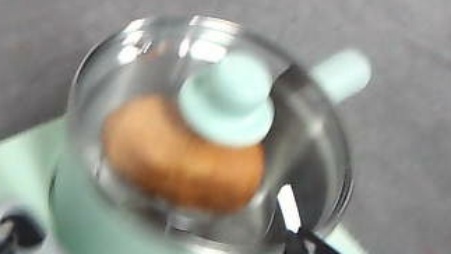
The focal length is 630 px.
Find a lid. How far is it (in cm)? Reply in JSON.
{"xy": [240, 91], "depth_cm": 30.3}
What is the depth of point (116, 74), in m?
0.356
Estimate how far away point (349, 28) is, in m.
0.661
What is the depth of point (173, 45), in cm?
37.9
